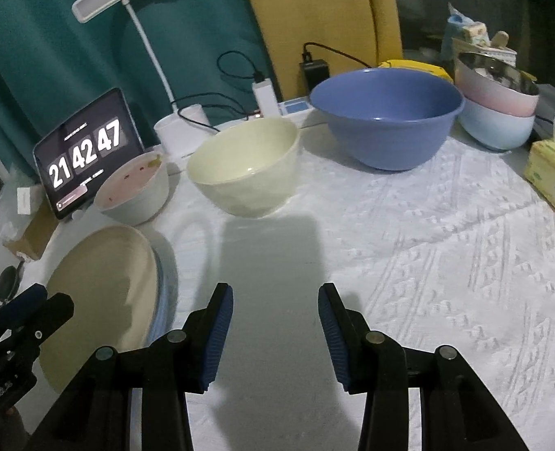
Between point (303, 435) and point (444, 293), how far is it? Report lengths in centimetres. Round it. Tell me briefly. My estimate is 14 centimetres.
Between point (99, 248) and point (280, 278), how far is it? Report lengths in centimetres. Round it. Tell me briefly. My estimate is 22 centimetres.
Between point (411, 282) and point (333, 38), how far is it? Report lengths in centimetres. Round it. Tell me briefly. My estimate is 36 centimetres.
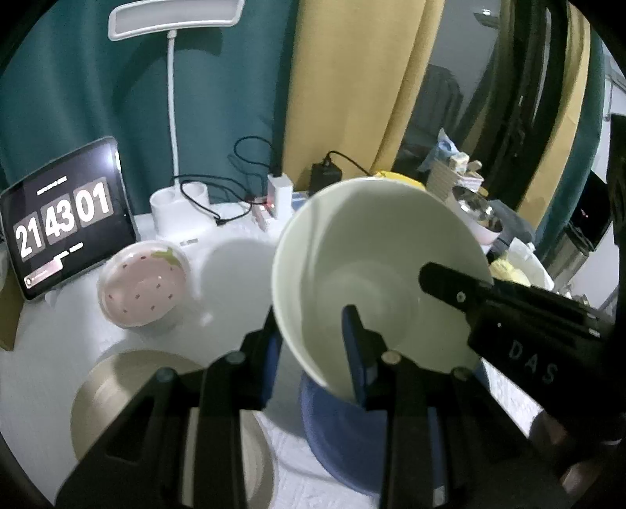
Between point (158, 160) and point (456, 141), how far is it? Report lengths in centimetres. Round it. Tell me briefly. My estimate is 135 centimetres.
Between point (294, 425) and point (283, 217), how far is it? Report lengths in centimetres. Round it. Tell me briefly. My estimate is 28 centimetres.
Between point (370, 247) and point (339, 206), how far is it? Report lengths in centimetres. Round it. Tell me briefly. My estimate is 4 centimetres.
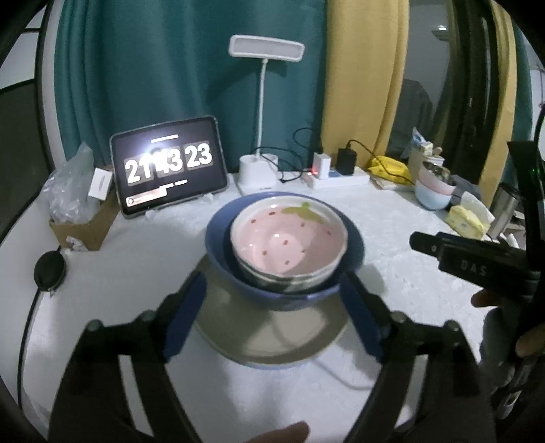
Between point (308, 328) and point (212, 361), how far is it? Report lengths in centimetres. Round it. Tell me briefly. My estimate is 11 centimetres.
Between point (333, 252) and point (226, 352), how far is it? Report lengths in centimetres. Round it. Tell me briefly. My estimate is 15 centimetres.
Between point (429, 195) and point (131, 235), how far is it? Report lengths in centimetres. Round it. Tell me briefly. My estimate is 68 centimetres.
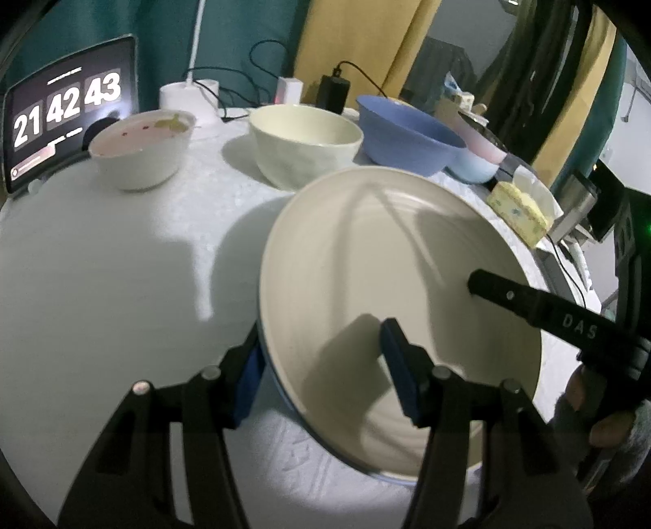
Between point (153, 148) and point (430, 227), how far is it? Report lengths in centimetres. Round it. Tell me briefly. My estimate is 23 centimetres.
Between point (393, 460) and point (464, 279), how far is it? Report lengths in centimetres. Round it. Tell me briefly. My estimate is 13 centimetres.
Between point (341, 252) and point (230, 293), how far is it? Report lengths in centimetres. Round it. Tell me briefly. My estimate is 8 centimetres.
